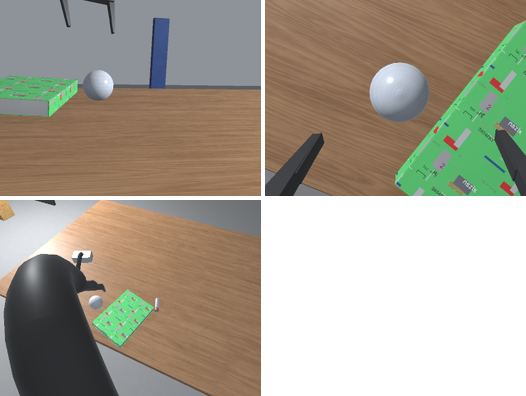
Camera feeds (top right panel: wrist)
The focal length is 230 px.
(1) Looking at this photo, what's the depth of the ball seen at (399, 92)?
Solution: 22.7 cm
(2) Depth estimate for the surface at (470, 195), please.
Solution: 26.9 cm
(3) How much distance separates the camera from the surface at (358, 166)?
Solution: 30.0 cm
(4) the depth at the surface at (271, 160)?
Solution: 30.2 cm
